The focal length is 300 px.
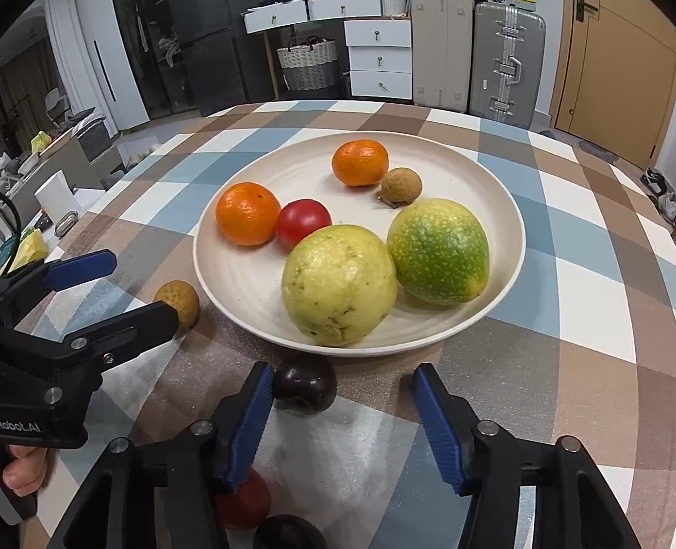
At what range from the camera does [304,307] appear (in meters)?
0.121

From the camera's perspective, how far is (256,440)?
0.272 ft

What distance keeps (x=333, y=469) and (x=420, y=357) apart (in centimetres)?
7.2

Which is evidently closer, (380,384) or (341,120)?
(380,384)

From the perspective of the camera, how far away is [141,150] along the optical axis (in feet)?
6.659

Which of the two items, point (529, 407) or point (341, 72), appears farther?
point (341, 72)

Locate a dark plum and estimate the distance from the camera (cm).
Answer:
[305,387], 12.2 cm

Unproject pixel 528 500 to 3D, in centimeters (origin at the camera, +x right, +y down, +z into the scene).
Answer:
(9.0, 10.4, 8.7)

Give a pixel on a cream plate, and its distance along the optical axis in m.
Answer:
(499, 190), 0.189 m

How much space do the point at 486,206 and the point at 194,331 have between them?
0.220 m

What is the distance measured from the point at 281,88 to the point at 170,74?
3.979 feet

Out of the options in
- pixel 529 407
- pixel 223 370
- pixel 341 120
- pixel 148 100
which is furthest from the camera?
pixel 148 100

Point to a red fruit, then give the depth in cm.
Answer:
[246,501], 8.6 cm

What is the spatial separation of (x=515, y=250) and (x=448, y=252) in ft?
0.199

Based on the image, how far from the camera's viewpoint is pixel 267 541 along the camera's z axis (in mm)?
74

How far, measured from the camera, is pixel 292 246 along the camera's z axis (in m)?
0.184

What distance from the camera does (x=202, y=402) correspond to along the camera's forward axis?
14.1 centimetres

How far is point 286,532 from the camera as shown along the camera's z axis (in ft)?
0.258

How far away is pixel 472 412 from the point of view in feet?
0.263

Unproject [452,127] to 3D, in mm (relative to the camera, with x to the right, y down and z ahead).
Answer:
(146, -193, 334)

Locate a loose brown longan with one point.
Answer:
[177,299]
